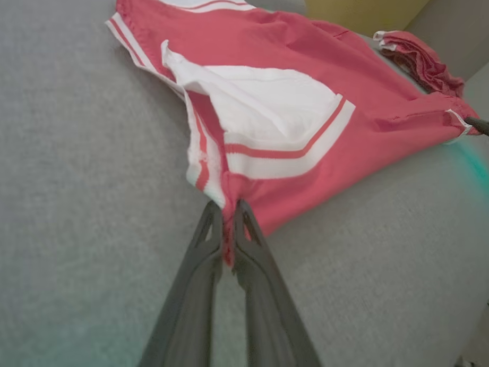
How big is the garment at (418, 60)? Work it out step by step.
True size ≈ 18.5 cm
Edge pixels: (382, 30), (462, 96)
Size in pixels = √((462 − 382)² + (96 − 30)²) = 104 px
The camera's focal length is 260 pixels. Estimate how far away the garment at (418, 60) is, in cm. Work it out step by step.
Distance = focal length × true size ÷ size in pixels = 260 × 18.5 ÷ 104 = 46.2 cm
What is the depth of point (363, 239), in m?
0.177
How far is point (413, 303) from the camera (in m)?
0.172
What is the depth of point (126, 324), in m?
0.101
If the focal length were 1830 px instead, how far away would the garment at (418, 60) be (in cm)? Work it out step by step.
Distance = focal length × true size ÷ size in pixels = 1830 × 18.5 ÷ 104 = 325.5 cm
